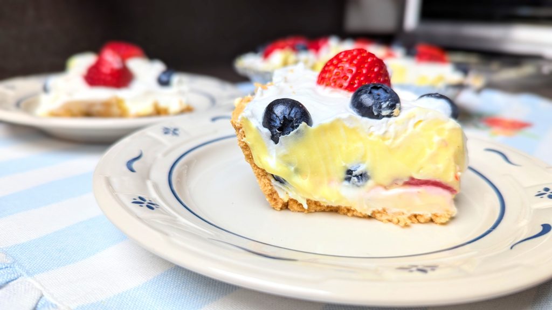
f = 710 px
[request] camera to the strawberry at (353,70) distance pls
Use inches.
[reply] ~10.3 in
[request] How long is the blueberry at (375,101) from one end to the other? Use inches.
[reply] ~0.7 in
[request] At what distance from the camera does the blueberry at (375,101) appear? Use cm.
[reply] ~24.1 cm
